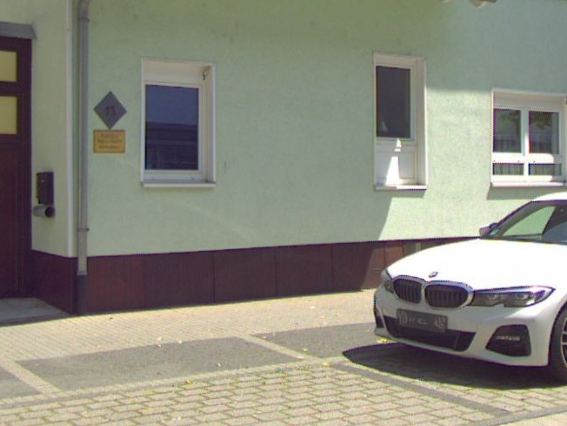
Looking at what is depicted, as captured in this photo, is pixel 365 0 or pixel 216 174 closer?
pixel 216 174

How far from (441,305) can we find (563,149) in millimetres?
8653

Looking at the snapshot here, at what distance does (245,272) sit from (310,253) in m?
1.05

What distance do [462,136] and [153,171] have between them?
17.3ft

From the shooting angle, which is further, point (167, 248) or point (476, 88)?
point (476, 88)

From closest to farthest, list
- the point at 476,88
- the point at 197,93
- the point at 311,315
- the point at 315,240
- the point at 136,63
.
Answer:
the point at 311,315 < the point at 136,63 < the point at 197,93 < the point at 315,240 < the point at 476,88

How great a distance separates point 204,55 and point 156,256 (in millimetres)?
2405

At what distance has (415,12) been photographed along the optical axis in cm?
1248

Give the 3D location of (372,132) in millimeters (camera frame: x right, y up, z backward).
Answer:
(1224, 1096, -12297)

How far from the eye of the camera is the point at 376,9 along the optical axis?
1205 cm

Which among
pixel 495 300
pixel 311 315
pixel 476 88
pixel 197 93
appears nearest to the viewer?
pixel 495 300

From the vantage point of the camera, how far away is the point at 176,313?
923cm

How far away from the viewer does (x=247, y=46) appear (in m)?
10.7

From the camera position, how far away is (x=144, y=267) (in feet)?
32.4

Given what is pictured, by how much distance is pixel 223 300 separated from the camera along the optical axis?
10122 mm

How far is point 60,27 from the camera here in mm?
9062

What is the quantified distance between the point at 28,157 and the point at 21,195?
46 centimetres

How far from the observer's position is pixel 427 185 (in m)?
12.8

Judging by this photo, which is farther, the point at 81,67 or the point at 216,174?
the point at 216,174

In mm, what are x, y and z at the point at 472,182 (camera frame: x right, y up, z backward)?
(2803, 452, -13362)

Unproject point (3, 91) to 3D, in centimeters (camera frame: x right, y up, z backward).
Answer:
(-335, 139, -983)

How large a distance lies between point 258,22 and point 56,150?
3.13 metres

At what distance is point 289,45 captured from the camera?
36.4 ft
